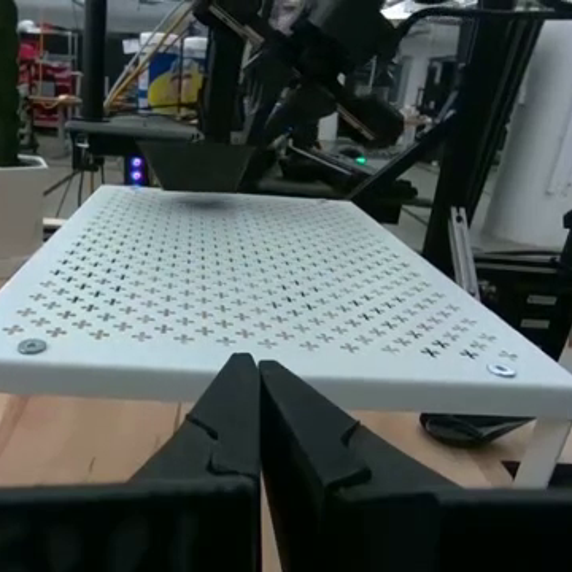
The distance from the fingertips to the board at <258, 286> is fifteen centimetres.
